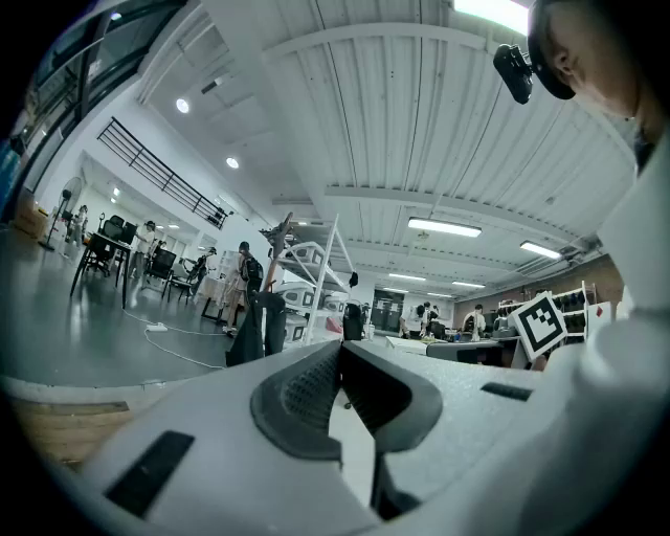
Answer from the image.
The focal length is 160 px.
Which of these is closer to the viewer: point (x=424, y=248) or point (x=362, y=209)?
Answer:
Point (x=362, y=209).
Which is closest to the camera between point (x=401, y=341) and point (x=364, y=282)?
Answer:
Point (x=401, y=341).
Which lies at a shorter distance from the camera: point (x=332, y=225) or point (x=303, y=274)?
Answer:
Point (x=332, y=225).
Kindly provide the distance between point (x=362, y=209) and point (x=332, y=225). [m]
Answer:
~1.53 metres.
